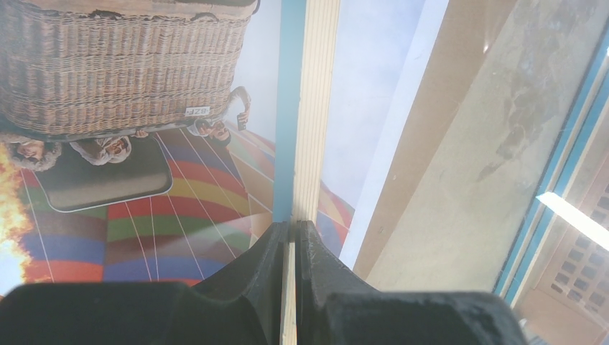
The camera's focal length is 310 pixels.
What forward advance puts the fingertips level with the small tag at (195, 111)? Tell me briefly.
Approx. 2.1 cm.

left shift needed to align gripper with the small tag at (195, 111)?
Yes.

